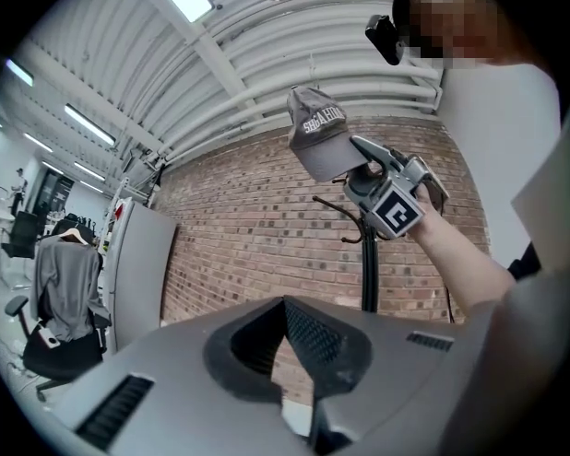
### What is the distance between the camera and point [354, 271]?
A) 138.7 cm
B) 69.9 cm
B)

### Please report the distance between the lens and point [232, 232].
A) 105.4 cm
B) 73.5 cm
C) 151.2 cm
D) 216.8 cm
A)

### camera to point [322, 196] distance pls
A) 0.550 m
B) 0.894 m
B)

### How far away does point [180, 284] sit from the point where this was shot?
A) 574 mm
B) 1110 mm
B)

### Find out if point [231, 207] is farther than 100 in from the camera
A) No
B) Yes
A)

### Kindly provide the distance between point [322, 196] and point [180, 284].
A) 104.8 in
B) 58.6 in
B)

